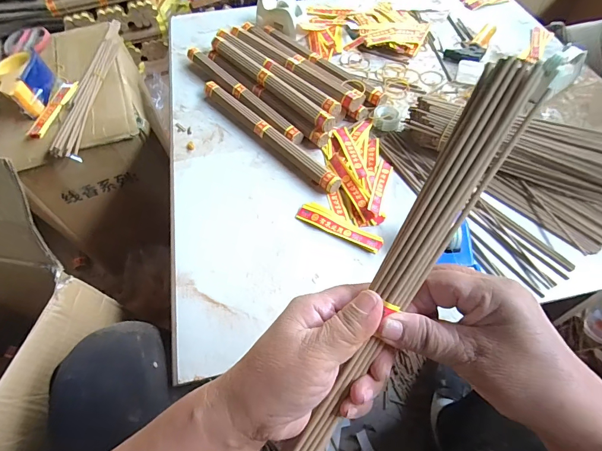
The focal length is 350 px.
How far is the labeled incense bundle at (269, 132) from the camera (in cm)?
56.7
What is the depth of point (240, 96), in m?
0.611
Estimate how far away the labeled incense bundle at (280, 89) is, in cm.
61.1
